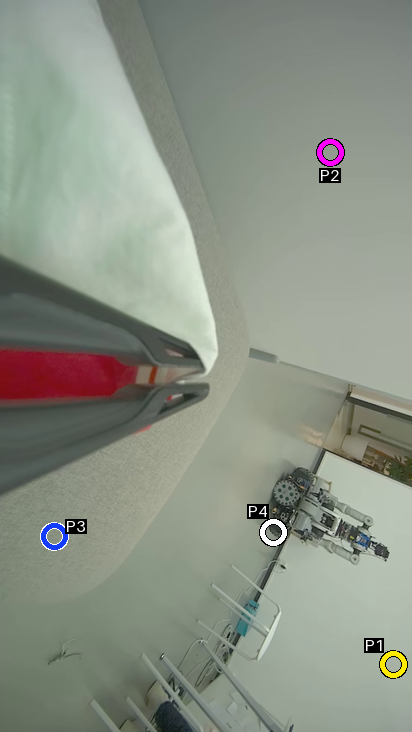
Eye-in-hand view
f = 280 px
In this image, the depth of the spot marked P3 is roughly 0.290 m.
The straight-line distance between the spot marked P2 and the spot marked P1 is 3.834 m.
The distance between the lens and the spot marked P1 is 2.312 m.
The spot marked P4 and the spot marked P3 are 2.782 m apart.
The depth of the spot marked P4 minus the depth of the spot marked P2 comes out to 2.162 m.
